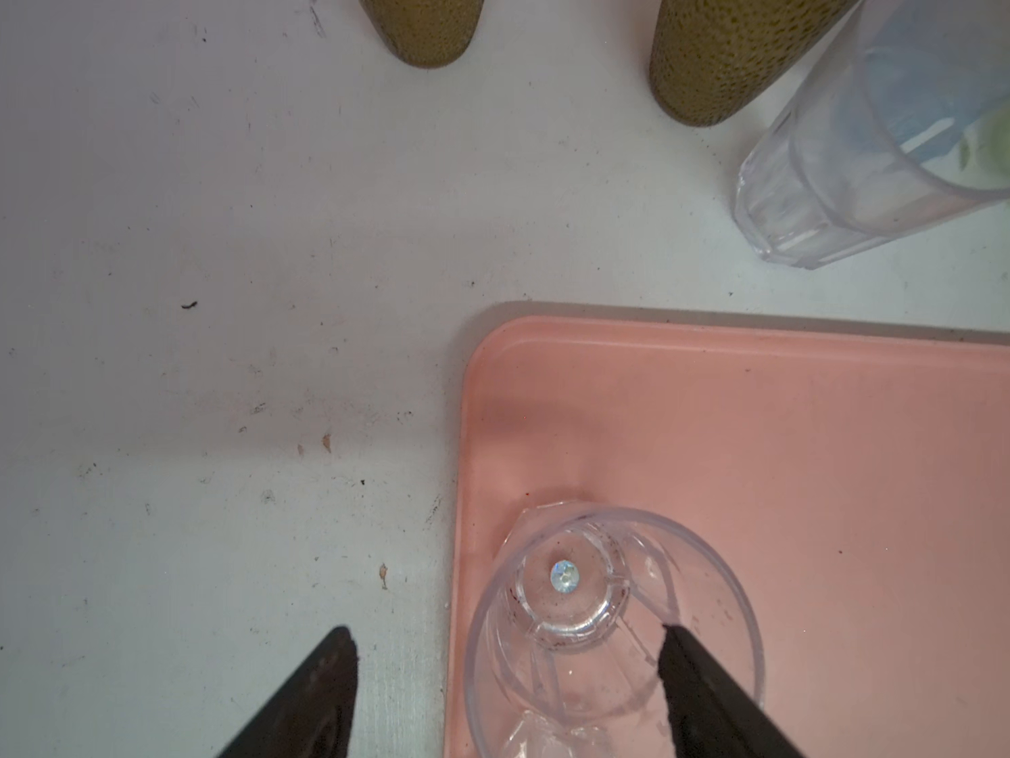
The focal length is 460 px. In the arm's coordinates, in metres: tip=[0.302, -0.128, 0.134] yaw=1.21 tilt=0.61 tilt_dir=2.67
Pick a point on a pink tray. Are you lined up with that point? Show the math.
Pink tray: pixel (917, 488)
Going straight down, the gripper lands at: (484, 554)
Offset right in the picture ≈ 0.215 m
Offset up in the picture ≈ 0.027 m
Picture right, in the arm's axes = (cos(yaw), sin(yaw)) = (cos(1.21), sin(1.21)) = (0.353, 0.936)
Picture up, in the arm's axes = (-sin(yaw), cos(yaw)) = (-0.936, 0.353)
Move = offset right · picture right + offset up · picture up = 0.215 · (0.353, 0.936) + 0.027 · (-0.936, 0.353) = (0.051, 0.211) m
Target = tip + move = (0.302, -0.128) + (0.051, 0.211) = (0.353, 0.083) m
Distance to move = √(0.051² + 0.211²) = 0.217 m
Lined up (within 0.02 m)? 0.217 ≥ 0.02, so no
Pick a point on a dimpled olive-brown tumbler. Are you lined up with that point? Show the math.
Dimpled olive-brown tumbler: pixel (727, 46)
Going straight down, the gripper lands at: (484, 554)
Offset right in the picture ≈ 0.095 m
Offset up in the picture ≈ 0.193 m
Picture right, in the arm's axes = (cos(yaw), sin(yaw)) = (cos(1.21), sin(1.21)) = (0.353, 0.936)
Picture up, in the arm's axes = (-sin(yaw), cos(yaw)) = (-0.936, 0.353)
Move = offset right · picture right + offset up · picture up = 0.095 · (0.353, 0.936) + 0.193 · (-0.936, 0.353) = (-0.147, 0.157) m
Target = tip + move = (0.302, -0.128) + (-0.147, 0.157) = (0.155, 0.029) m
Distance to move = √((-0.147)² + 0.157²) = 0.215 m
Lined up (within 0.02 m)? 0.215 ≥ 0.02, so no
